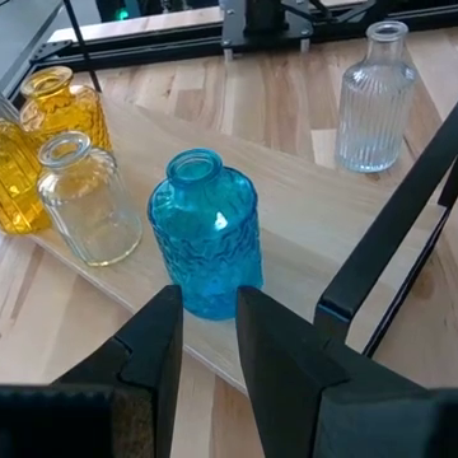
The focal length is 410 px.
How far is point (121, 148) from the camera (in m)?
0.426
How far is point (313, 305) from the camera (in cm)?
27.0
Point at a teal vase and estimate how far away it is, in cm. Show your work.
Location: (206, 248)
Endpoints: (156, 238), (259, 231)
Apparent span = sqrt((259 - 156)**2 + (238 - 231)**2) = 103 px
Physical span ~ 5.9 cm
Depth = focal length * physical span / apparent span = 410 * 5.9 / 103 = 23.5 cm
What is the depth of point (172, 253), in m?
0.241
